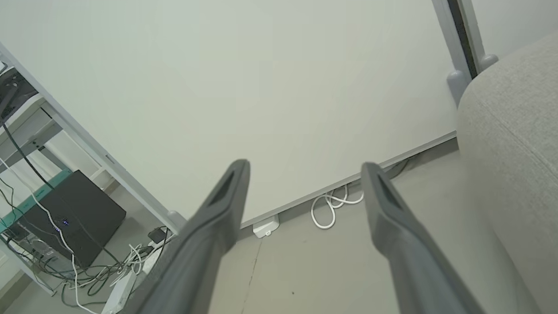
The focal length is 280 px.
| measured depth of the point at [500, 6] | 55.7 centimeters |
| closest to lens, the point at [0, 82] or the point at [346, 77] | the point at [346, 77] |
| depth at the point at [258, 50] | 68.2 centimeters |
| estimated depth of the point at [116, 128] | 85.4 centimeters |
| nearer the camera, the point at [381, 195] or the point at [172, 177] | the point at [381, 195] |
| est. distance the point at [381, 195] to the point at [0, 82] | 118.0 centimeters |
